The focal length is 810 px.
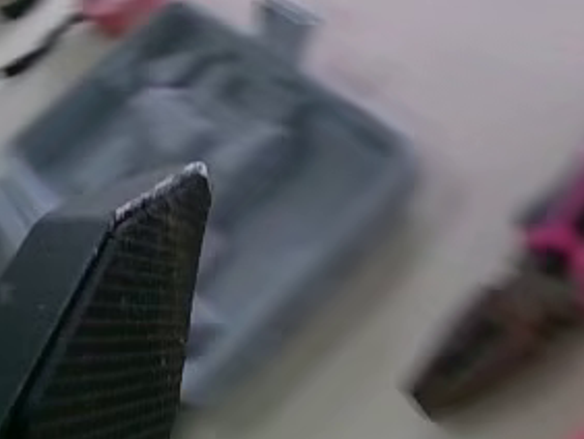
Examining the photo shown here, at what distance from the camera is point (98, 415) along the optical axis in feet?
0.23

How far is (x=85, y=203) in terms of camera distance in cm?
8.4

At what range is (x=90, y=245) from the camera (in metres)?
0.07

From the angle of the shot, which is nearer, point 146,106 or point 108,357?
point 108,357

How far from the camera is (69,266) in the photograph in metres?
0.07

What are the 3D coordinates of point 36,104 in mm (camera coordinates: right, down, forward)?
(-139, -64, 466)

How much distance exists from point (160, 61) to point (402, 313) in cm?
20.5

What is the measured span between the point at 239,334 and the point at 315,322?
26 millimetres

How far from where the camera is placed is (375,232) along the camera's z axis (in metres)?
0.28

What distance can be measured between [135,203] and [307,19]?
0.26 meters

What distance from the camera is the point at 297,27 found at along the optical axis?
0.33 m

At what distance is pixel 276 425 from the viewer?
269mm

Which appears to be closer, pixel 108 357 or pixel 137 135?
pixel 108 357

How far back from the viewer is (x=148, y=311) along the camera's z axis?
82 millimetres

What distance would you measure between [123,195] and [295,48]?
0.845 ft

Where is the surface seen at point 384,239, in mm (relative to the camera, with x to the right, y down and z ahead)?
(32, 7, 284)

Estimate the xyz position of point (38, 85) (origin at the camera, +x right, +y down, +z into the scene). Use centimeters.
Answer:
(-14.1, -7.6, 47.6)

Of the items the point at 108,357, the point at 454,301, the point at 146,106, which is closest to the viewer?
the point at 108,357

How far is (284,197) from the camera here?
1.045 feet

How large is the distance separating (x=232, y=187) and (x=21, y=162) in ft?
0.44

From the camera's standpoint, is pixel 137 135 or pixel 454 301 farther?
pixel 137 135

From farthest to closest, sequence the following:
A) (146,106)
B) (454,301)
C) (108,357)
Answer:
(146,106) → (454,301) → (108,357)
